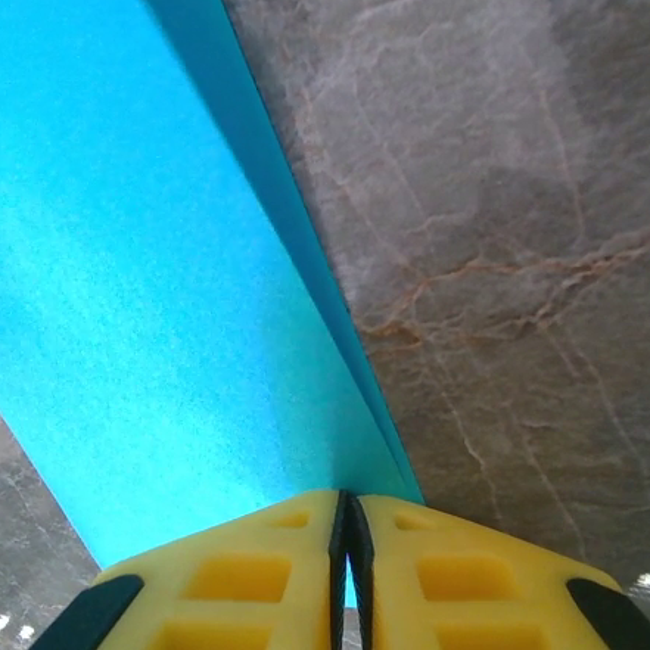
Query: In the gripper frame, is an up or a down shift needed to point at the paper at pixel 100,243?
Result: It's up in the gripper's frame.
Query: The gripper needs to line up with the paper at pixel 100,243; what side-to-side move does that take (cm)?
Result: Approximately 4.1cm left.
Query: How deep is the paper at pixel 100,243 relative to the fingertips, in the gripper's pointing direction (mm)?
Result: 17mm ahead.
